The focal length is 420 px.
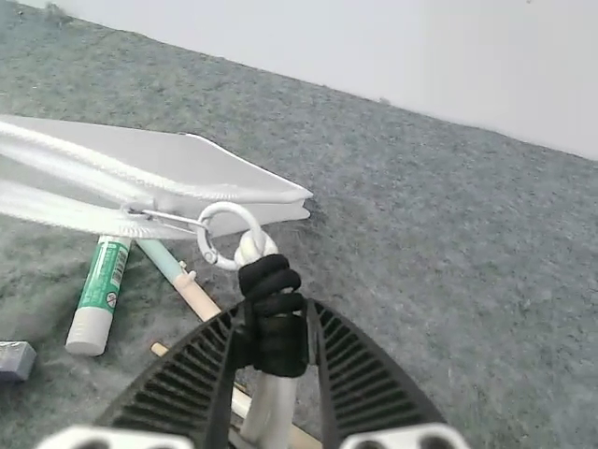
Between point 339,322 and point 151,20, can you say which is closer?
point 339,322

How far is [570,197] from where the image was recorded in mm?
450

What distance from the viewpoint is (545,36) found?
0.424m

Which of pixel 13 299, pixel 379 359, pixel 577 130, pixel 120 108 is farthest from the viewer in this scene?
pixel 577 130

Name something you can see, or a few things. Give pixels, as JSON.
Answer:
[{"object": "black cord", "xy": [269, 282]}]

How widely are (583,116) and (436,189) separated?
0.203m

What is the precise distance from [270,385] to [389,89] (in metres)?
0.443

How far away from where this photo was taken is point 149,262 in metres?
0.285

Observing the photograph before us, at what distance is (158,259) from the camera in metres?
0.285

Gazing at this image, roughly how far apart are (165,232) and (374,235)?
218 mm

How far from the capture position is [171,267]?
0.280 metres

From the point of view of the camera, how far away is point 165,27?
512 millimetres

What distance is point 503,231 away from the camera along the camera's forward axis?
0.397 m

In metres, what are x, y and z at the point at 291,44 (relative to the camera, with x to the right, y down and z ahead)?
(-0.019, -0.210, 0.491)

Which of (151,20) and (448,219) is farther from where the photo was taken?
(151,20)

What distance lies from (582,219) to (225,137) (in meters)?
0.369

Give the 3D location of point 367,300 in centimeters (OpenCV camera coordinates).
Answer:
(4.5, 5.7, 31.7)

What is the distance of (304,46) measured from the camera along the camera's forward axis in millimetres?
489
